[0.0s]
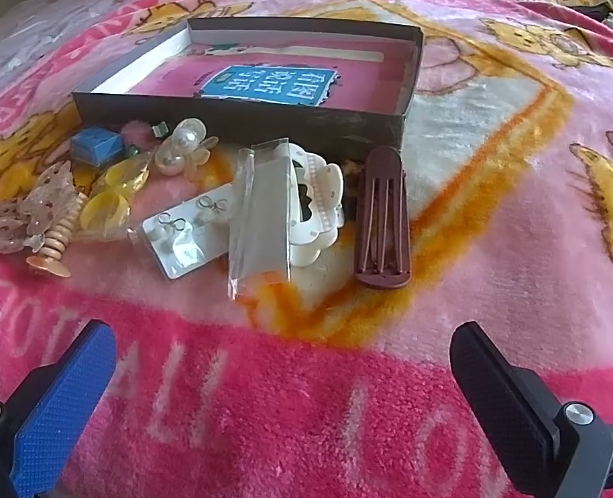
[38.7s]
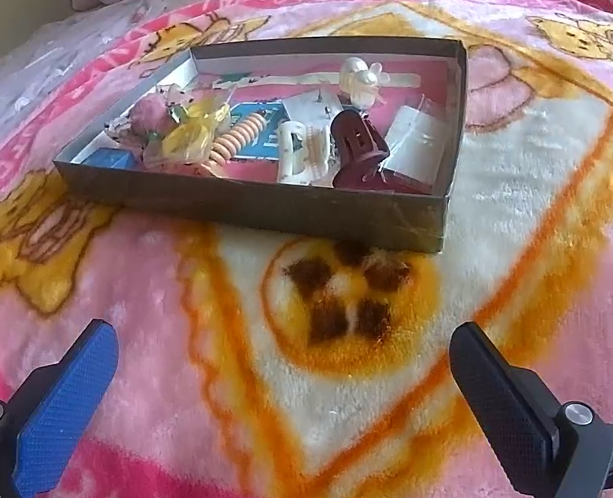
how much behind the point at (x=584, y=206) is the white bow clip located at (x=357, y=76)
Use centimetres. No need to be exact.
10 centimetres
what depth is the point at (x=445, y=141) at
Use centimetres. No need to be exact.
26 centimetres
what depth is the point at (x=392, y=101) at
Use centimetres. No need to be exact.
33 centimetres
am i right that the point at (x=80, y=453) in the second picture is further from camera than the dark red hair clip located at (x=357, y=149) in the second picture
no
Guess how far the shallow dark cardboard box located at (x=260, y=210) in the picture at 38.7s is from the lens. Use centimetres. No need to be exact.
24 centimetres
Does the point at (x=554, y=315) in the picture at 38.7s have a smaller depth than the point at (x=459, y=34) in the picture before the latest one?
yes
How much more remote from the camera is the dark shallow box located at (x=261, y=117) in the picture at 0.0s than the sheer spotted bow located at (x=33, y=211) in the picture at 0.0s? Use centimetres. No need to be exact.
6 centimetres
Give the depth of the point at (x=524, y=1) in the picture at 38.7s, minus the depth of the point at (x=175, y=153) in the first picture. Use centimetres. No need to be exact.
23 centimetres
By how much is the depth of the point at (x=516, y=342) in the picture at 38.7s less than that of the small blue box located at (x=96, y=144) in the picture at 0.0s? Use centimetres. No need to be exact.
12 centimetres
